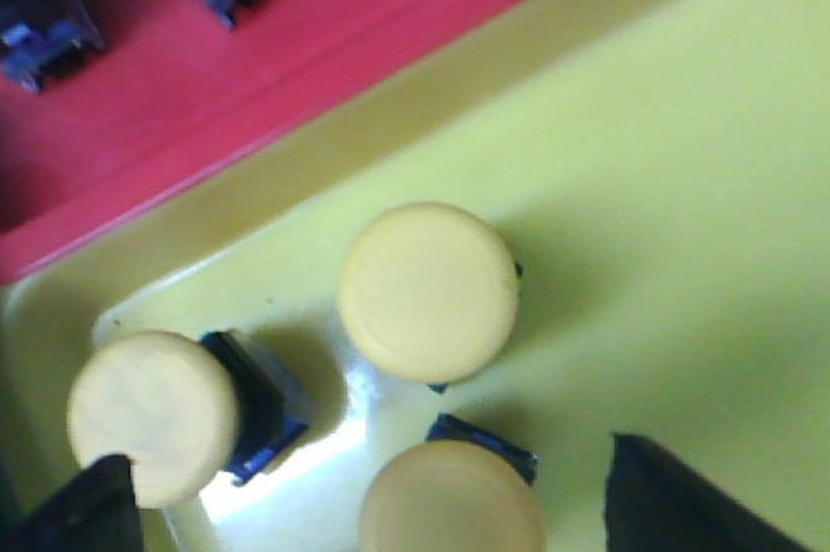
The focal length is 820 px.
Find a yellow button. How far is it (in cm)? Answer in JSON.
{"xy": [450, 521], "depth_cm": 16.6}
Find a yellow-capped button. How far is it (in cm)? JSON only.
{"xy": [428, 296], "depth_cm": 17.2}
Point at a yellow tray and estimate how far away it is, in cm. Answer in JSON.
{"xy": [677, 129], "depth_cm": 24.4}
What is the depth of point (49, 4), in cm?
23.9
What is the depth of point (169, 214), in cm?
23.7
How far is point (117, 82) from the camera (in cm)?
26.9
